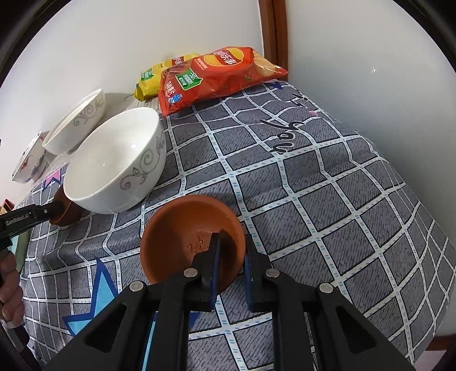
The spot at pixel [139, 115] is 51 mm above the table.
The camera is 124 mm above the table.
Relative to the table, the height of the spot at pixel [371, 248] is 0 mm.
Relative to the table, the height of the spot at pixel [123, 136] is 35 mm.
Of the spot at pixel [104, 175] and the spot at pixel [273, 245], the spot at pixel [273, 245] is lower.
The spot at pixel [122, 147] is 27 mm above the table.
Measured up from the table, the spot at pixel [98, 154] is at 37 mm.
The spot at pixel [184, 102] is 27 mm above the table.
